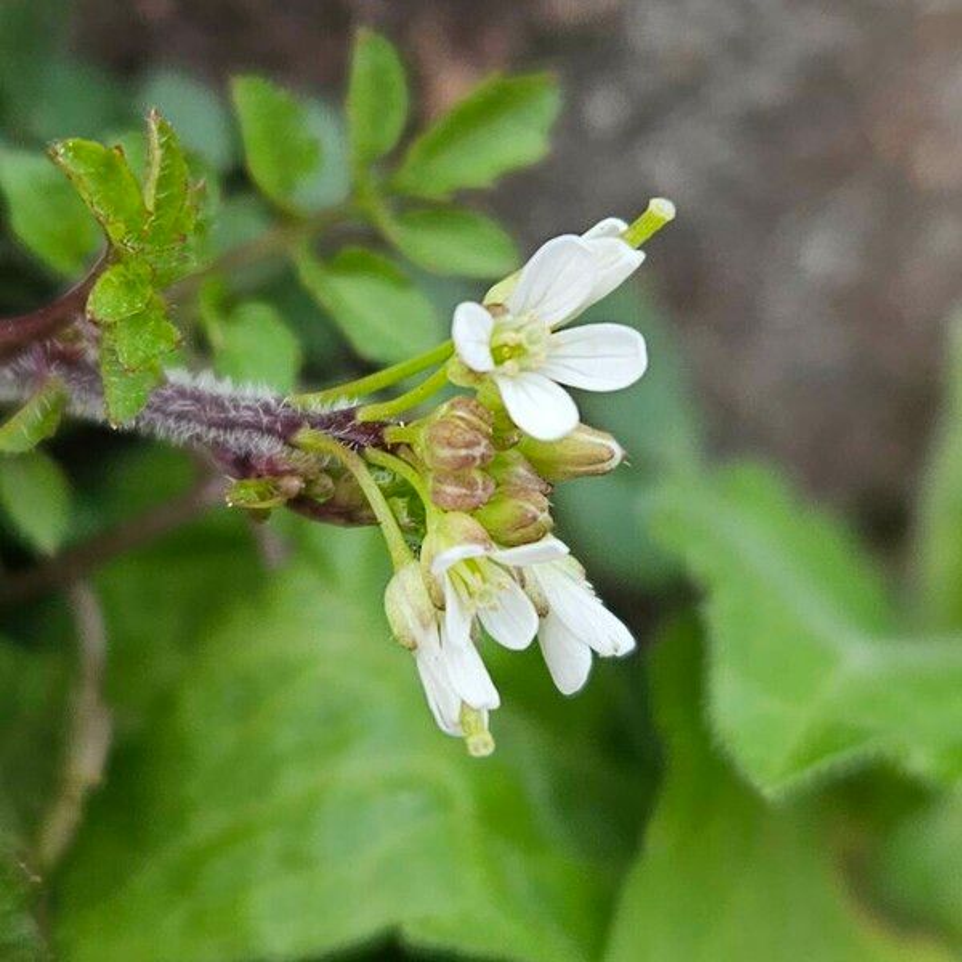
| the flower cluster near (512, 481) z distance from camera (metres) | 0.068 |
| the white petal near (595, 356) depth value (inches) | 2.7 |
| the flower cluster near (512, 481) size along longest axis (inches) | 0.6 |
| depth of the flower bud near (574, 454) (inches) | 2.7 |
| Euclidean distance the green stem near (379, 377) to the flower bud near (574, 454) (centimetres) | 0.6 |
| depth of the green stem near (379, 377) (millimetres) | 69 |
